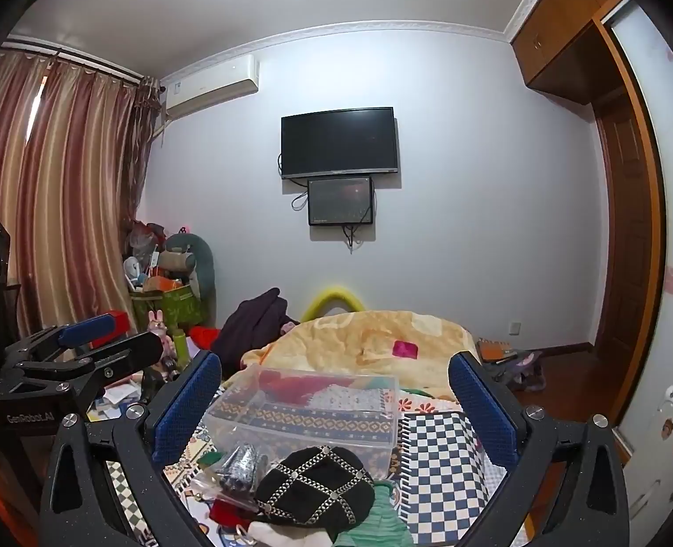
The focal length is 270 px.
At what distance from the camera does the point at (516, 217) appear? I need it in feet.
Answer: 4.8
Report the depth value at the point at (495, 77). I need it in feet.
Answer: 4.3
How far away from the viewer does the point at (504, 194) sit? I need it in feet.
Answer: 4.8
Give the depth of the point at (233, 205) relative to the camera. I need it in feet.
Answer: 5.8
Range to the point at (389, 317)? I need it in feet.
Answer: 3.2
